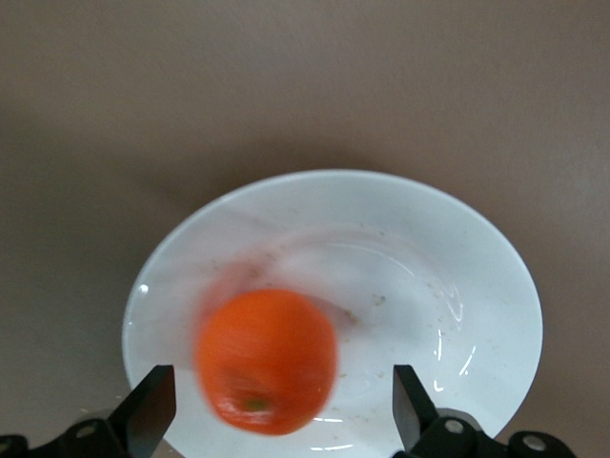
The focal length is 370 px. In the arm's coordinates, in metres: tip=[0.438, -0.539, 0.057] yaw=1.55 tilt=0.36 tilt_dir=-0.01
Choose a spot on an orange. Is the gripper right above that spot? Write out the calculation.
Orange: pixel (265, 348)
Going straight down, the gripper lands at: (287, 328)
Offset right in the image ≈ -0.011 m
Offset up in the image ≈ -0.006 m
Image right, in the arm's axes = (cos(yaw), sin(yaw)) = (cos(1.55), sin(1.55)) = (0.021, 1.000)
Image up, in the arm's axes = (-sin(yaw), cos(yaw)) = (-1.000, 0.021)
Move = offset right × image right + offset up × image up = -0.011 × (0.021, 1.000) + (-0.006) × (-1.000, 0.021) = (0.006, -0.011) m
Target = tip + move = (0.438, -0.539) + (0.006, -0.011) = (0.444, -0.550) m
Distance to move = √(0.006² + (-0.011)²) = 0.013 m
Lined up (within 0.02 m)? 0.013 < 0.02, so yes
